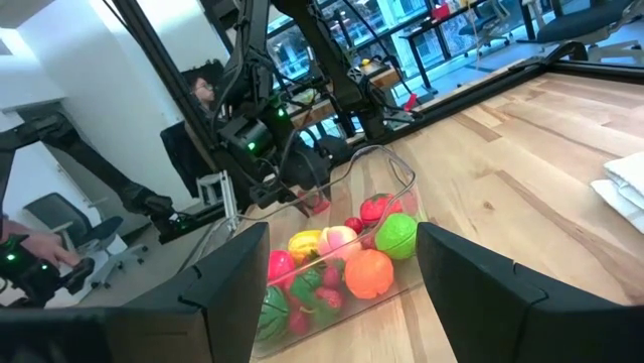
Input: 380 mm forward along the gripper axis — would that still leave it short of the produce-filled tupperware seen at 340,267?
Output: No.
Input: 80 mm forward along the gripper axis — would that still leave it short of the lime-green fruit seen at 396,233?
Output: Yes.
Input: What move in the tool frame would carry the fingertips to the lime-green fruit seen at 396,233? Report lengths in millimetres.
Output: 60 right, 97 down, 171 forward
